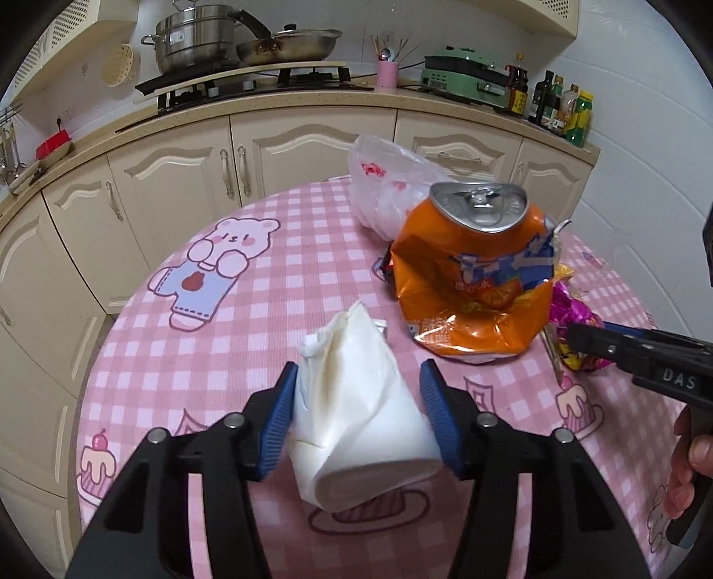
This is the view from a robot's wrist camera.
Input: Give me the depth of the spot at [362, 523]. Give it in m.
Output: 0.092 m
Input: Give me the depth of the spot at [508, 331]. Give it in m.
Output: 0.150 m
Input: Give me the depth of the spot at [239, 120]. Give it in m.
Output: 0.507 m
Input: Give me the depth of the spot at [137, 372]. Give it in m.
Output: 0.128 m
